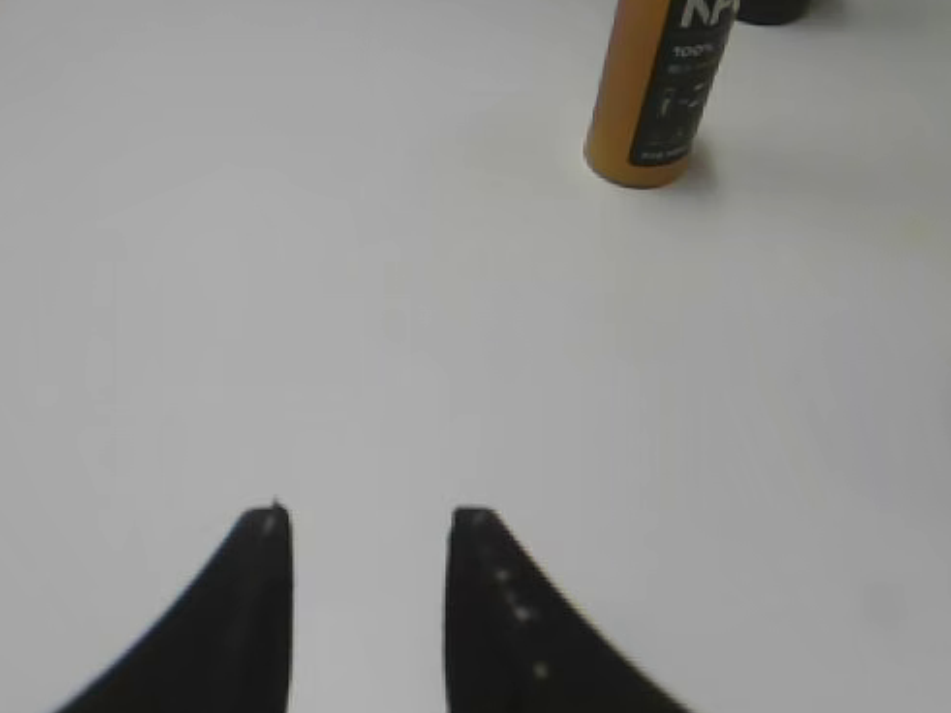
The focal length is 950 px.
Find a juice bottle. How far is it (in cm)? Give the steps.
Position in the image: (674, 43)
Opposite edges: (613, 22), (725, 47)
Size in the image = sqrt((725 - 613)^2 + (47 - 22)^2) = 115 px
Physical size ≈ 5.2 cm
Depth = focal length * physical size / size in the image = 950 * 5.2 / 115 = 43.0 cm
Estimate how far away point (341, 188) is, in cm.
51.4
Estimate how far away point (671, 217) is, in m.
0.49
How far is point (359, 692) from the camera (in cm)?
33.7
